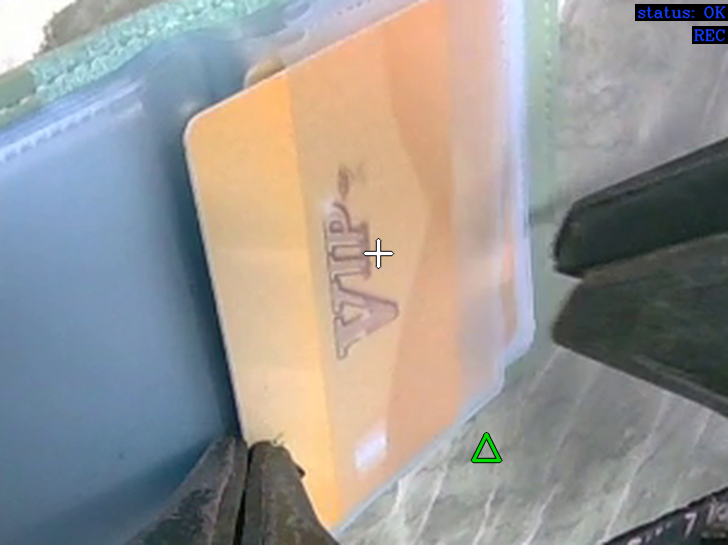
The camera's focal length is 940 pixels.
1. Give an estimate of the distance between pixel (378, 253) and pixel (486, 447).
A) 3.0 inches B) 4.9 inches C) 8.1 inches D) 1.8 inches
A
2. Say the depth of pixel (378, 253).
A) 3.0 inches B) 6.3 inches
B
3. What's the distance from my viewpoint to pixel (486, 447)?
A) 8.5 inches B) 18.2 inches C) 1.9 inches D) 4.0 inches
A
